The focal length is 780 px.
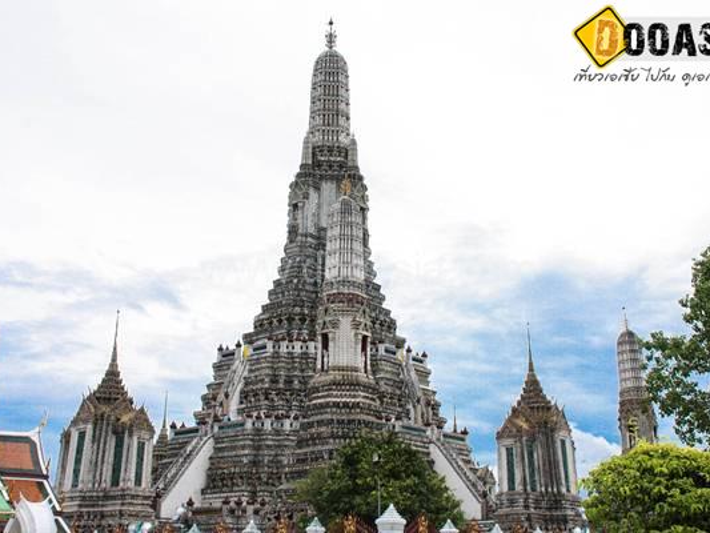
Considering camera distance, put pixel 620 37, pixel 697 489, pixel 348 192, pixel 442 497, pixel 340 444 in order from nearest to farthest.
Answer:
1. pixel 697 489
2. pixel 620 37
3. pixel 442 497
4. pixel 340 444
5. pixel 348 192

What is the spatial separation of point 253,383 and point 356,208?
12107mm

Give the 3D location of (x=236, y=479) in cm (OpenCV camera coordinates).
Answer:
(-602, 1080, 3981)

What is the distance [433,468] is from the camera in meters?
40.9

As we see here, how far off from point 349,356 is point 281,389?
272 inches

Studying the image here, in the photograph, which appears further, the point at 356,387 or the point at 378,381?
the point at 378,381

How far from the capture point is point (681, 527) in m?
15.1

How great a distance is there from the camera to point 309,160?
57335 millimetres

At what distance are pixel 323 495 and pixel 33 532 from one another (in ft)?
45.3

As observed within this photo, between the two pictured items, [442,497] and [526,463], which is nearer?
[442,497]

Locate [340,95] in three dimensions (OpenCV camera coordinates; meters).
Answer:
(-1.12, -13.08, 59.77)

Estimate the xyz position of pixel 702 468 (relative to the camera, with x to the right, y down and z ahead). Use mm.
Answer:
(7112, 4129, 15891)

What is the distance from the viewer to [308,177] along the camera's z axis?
5634cm

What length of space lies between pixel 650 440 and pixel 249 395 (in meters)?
24.8

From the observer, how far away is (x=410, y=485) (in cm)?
2914

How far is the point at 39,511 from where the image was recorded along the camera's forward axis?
18.4 meters

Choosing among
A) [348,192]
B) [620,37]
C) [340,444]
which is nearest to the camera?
[620,37]

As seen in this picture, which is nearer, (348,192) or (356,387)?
(356,387)

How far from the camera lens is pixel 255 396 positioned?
45.5 meters

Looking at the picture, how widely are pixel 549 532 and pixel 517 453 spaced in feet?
13.4

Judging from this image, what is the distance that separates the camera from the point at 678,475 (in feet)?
52.3

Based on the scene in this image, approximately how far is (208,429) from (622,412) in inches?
1048

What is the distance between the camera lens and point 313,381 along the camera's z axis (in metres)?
40.7
